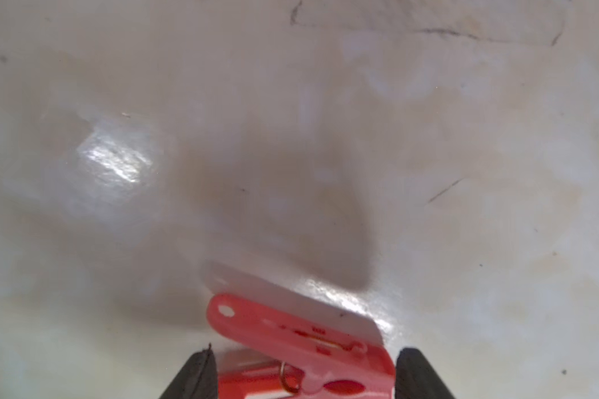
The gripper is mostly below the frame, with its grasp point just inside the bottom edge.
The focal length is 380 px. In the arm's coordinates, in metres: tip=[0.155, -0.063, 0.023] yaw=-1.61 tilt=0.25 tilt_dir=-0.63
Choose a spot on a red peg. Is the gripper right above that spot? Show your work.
Red peg: pixel (252, 322)
Where the gripper would land: (296, 366)
Error right in the image ~ -0.010 m
Error up in the image ~ 0.011 m
Image right, in the arm's axes = (cos(yaw), sin(yaw)) = (cos(-1.61), sin(-1.61)) = (-0.039, -0.999)
Image up, in the arm's axes = (-sin(yaw), cos(yaw)) = (0.999, -0.039)
Move = error right * image right + error up * image up = -0.010 * (-0.039, -0.999) + 0.011 * (0.999, -0.039) = (0.011, 0.010) m
Target = tip + move = (0.155, -0.063) + (0.011, 0.010) = (0.166, -0.053) m
Length of the move = sqrt(0.011**2 + 0.010**2) = 0.015 m
Lined up (within 0.02 m)? 0.015 < 0.02, so yes
